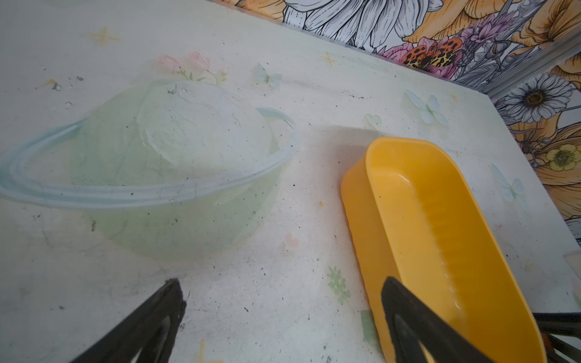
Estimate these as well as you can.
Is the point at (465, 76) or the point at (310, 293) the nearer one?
the point at (310, 293)

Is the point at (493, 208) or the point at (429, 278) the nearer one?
the point at (429, 278)

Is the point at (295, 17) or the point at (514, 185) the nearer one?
the point at (295, 17)

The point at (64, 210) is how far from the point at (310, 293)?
approx. 22.4 cm

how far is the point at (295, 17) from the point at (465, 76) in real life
approx. 51.9 cm

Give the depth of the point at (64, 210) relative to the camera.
approx. 16.3 cm

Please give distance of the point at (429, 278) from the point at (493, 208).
approx. 24.6 cm

